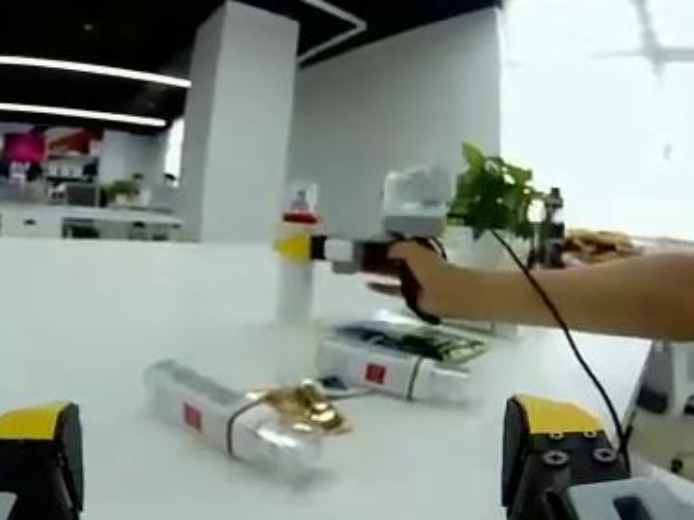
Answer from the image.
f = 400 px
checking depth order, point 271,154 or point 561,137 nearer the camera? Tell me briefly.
Point 561,137 is in front.
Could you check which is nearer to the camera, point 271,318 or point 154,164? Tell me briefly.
Point 271,318, I think.
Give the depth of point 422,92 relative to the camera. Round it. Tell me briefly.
2.9 m, roughly.
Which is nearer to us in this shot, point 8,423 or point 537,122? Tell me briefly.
Point 8,423, I think.
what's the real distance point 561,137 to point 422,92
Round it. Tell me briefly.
It's about 1.2 m.
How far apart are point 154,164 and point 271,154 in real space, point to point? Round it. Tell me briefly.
Straight line: 2.4 m.
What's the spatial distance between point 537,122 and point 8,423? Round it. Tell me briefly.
Around 2.7 m, point to point.
